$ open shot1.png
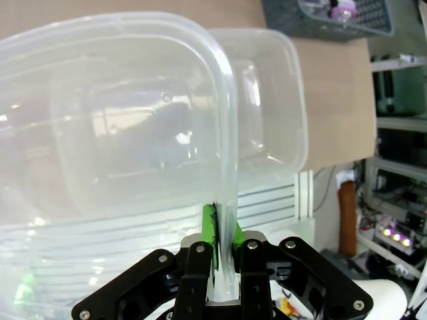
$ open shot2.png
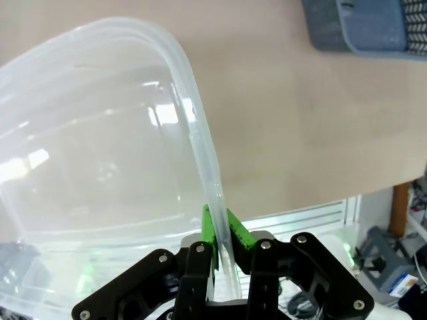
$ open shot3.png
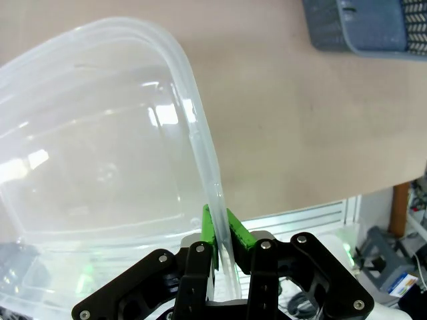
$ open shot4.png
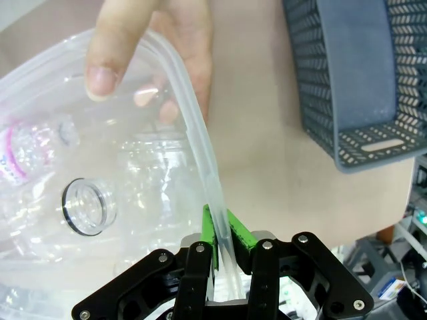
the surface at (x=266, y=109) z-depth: 14 inches
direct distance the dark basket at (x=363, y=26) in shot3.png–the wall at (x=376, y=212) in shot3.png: 65 inches
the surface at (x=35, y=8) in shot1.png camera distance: 11 inches
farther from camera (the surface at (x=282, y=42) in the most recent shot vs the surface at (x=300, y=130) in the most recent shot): the surface at (x=300, y=130) in the most recent shot
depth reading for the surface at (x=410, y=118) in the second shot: 13 inches
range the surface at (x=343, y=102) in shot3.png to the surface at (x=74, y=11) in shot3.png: 18 inches
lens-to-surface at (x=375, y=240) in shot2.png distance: 59 inches
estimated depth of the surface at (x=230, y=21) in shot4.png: 12 inches
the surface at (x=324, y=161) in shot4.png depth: 15 inches
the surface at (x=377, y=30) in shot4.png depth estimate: 12 inches
